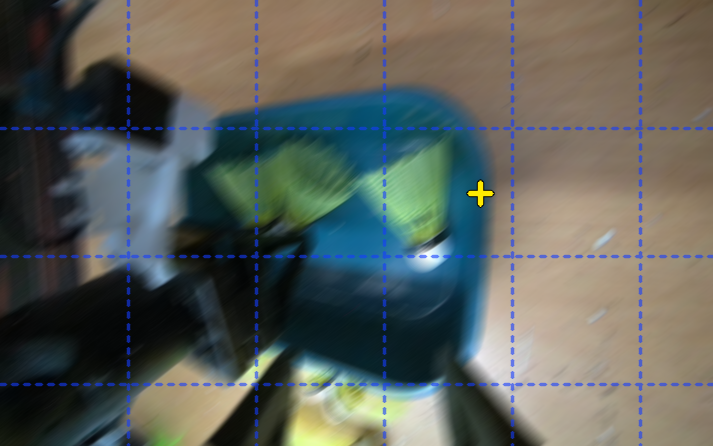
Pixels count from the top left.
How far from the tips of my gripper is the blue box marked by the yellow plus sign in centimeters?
~9.0cm
